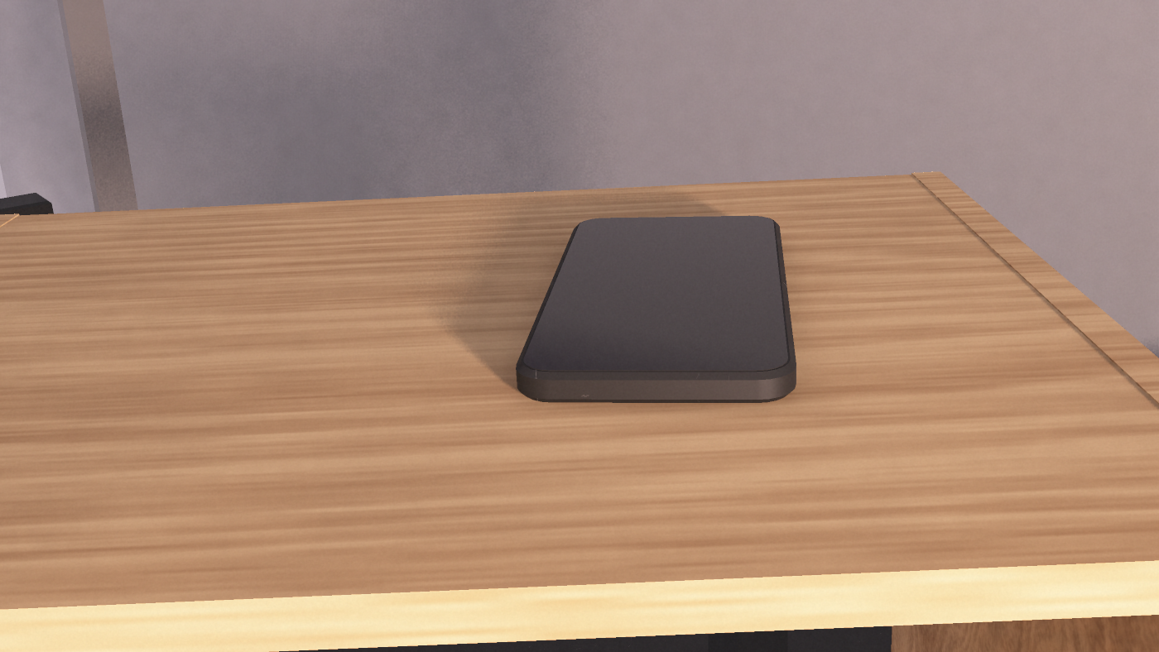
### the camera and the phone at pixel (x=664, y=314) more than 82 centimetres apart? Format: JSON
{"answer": false}

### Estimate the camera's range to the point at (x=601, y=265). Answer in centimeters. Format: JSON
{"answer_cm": 38.5}

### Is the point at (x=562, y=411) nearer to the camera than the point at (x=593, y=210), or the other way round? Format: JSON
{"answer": "point at (x=562, y=411)"}

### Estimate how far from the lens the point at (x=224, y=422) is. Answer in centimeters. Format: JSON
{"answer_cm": 30.8}

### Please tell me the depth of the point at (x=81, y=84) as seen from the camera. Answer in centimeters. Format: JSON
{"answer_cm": 200.6}

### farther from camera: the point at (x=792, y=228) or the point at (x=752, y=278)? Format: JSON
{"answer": "point at (x=792, y=228)"}

